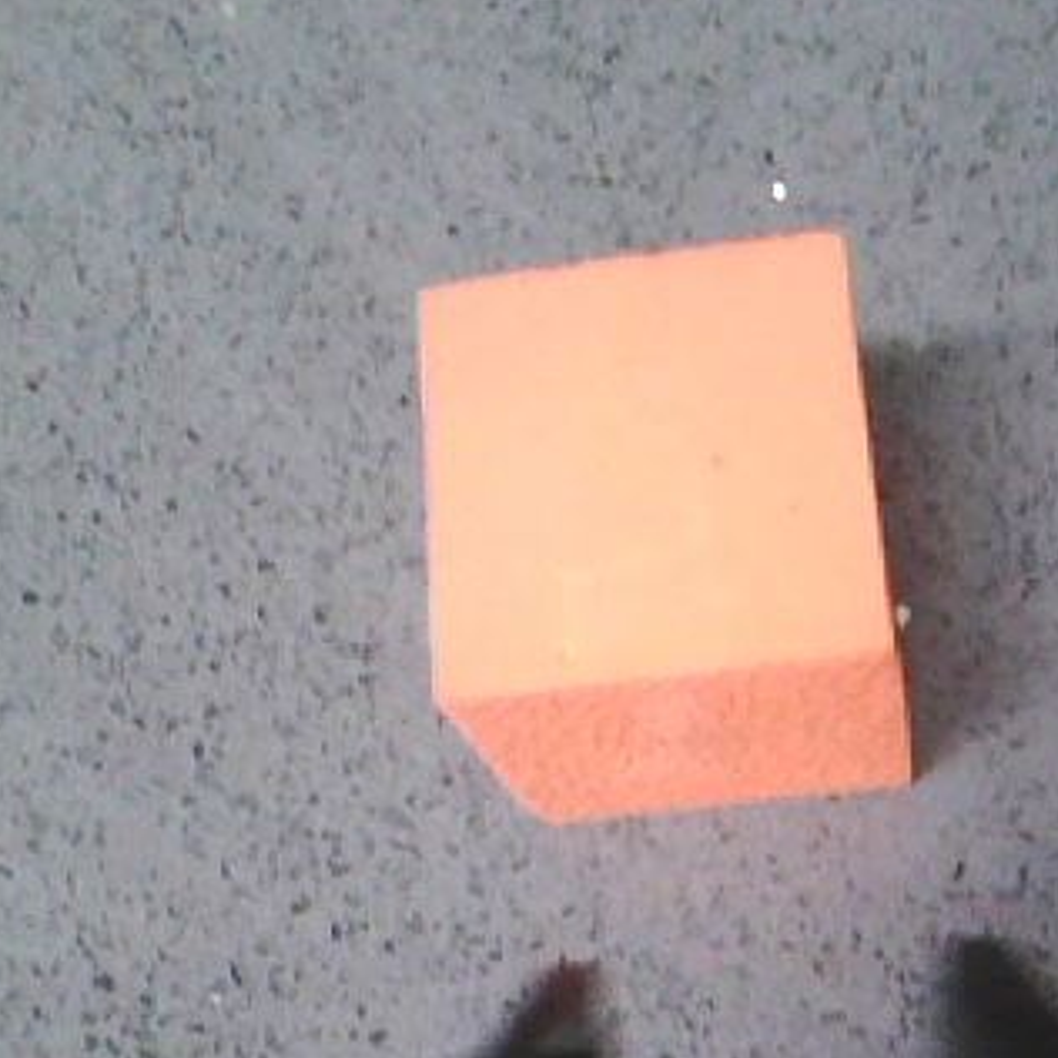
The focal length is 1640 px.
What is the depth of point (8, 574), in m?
0.288
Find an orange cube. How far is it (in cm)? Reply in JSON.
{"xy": [654, 517], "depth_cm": 21.2}
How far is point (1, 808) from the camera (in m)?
0.271
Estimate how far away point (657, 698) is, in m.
0.211
